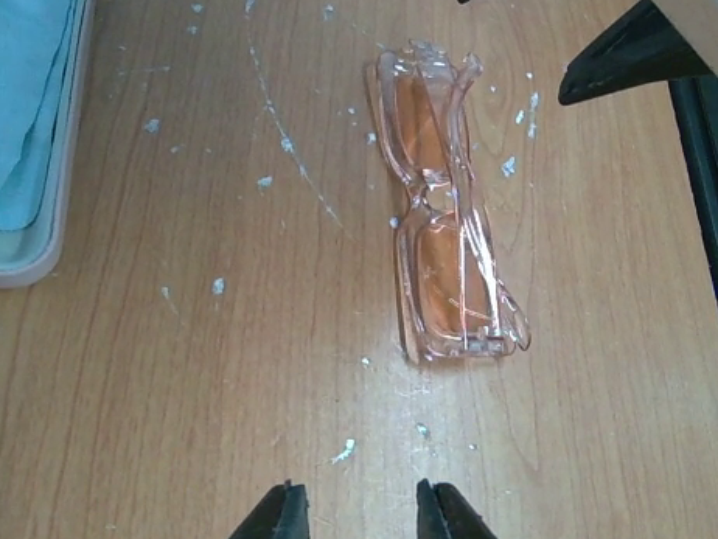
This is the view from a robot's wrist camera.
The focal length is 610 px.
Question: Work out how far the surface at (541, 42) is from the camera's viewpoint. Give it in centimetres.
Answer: 34.6

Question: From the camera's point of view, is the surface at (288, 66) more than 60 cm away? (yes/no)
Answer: No

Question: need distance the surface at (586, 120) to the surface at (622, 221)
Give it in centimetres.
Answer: 6.1

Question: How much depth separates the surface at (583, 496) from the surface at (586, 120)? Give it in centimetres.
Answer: 9.5

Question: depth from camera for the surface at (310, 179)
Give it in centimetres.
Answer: 24.9

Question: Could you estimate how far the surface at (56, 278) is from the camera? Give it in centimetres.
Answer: 19.5

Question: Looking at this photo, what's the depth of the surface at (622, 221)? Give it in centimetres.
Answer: 31.3

